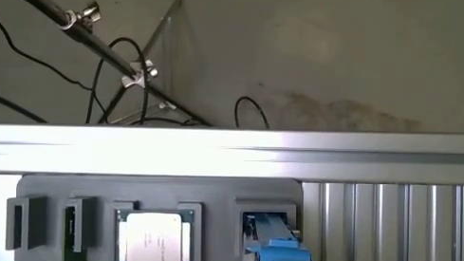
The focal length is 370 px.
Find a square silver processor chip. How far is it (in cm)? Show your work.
Position in the image: (154, 233)
Endpoints: (126, 243), (181, 243)
Size in the image = 181 − 126 = 55 px
Real size ≈ 3.8 cm
Distance from the camera = focal length × real size ÷ size in the image = 370 × 3.8 ÷ 55 = 25.6 cm
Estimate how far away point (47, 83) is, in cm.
113.4
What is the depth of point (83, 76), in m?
1.136
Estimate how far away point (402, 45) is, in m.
1.143
